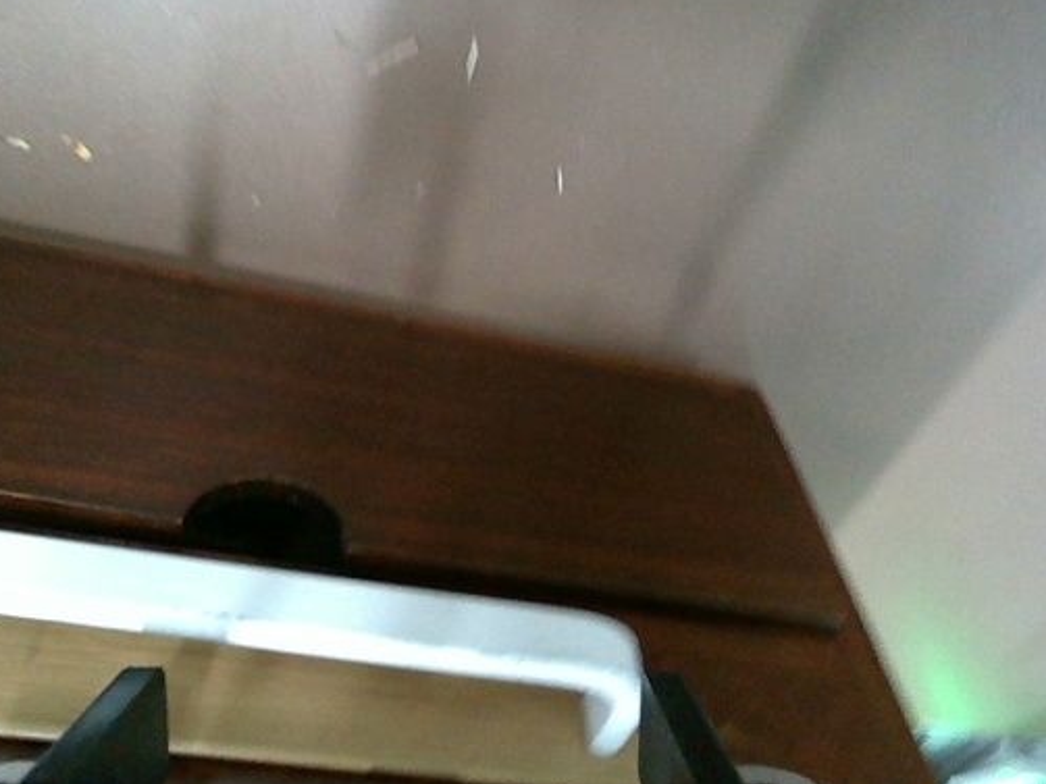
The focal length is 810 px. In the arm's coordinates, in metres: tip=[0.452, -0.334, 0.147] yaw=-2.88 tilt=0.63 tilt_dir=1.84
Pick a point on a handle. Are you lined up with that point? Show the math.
Handle: pixel (233, 606)
Where the gripper would land if it went straight down: (421, 275)
Gap right in the picture ≈ -0.029 m
Gap up in the picture ≈ 0.031 m, ignoring height (the point only appears below the landing spot because of the viewpoint)
Picture right, in the arm's axes = (cos(yaw), sin(yaw)) = (cos(-2.88), sin(-2.88)) = (-0.966, -0.259)
Picture up, in the arm's axes = (-sin(yaw), cos(yaw)) = (0.259, -0.966)
Move = gap right × picture right + gap up × picture up = -0.029 × (-0.966, -0.259) + 0.031 × (0.259, -0.966) = (0.036, -0.022) m
Target = tip + move = (0.452, -0.334) + (0.036, -0.022) = (0.488, -0.356) m
Distance to move = √(0.036² + (-0.022)²) = 0.042 m
Lined up (within 0.02 m)? 0.042 ≥ 0.02, so no
